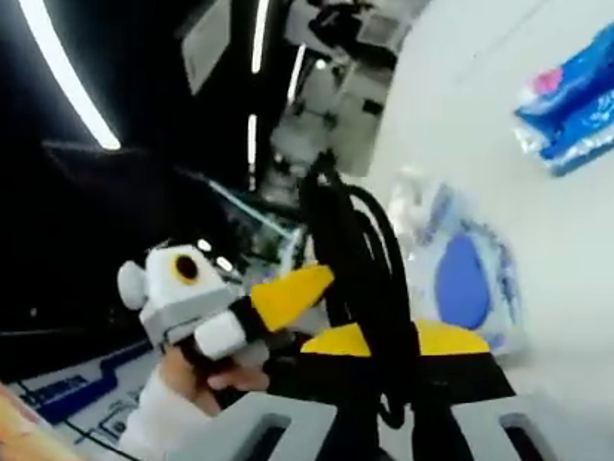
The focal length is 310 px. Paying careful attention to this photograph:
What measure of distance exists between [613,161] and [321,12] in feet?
11.14

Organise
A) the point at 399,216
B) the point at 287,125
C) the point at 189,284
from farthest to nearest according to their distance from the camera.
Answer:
the point at 287,125
the point at 399,216
the point at 189,284

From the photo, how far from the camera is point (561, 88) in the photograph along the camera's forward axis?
6.37 inches

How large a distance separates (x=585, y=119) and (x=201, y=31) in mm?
3429

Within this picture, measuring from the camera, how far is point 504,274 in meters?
0.23

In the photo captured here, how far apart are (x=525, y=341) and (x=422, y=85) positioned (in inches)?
23.69

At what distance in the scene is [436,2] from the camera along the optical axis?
2.328 feet

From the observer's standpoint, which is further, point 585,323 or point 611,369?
point 585,323

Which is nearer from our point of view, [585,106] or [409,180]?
[585,106]

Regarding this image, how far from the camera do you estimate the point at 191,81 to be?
3142mm

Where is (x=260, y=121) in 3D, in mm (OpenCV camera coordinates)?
(-836, -1795, 5080)

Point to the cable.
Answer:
[363, 256]

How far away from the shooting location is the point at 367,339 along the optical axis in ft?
0.32

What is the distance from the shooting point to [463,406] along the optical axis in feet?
0.19

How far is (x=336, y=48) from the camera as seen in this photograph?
9.570 ft

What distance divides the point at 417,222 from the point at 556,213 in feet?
0.77

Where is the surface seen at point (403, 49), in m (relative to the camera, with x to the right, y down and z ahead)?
(0.322, -0.644, 0.950)

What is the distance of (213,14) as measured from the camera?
261.7 centimetres
